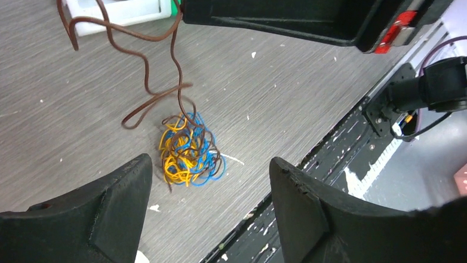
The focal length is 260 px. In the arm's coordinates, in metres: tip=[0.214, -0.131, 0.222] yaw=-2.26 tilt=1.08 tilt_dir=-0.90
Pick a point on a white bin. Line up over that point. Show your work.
White bin: at (146, 9)
Spot straight below the gripper: (153, 165)
Error right in the picture: about -0.024 m
Error up in the picture: about 0.194 m
Picture right, in the arm's axes = (cos(yaw), sin(yaw)) = (cos(-2.26), sin(-2.26)) = (-0.636, -0.772)
Picture up, in the arm's axes = (-sin(yaw), cos(yaw)) = (0.772, -0.636)
Move = error right * picture right + error up * picture up = -0.024 * (-0.636, -0.772) + 0.194 * (0.772, -0.636) = (0.165, -0.105) m
New position = tip + move = (0.214, -0.131) + (0.165, -0.105) = (0.379, -0.236) m
Distance to move = sqrt(0.165^2 + (-0.105)^2) = 0.196 m
Lined up before the move (within 0.02 m)? 0.196 >= 0.02, so no
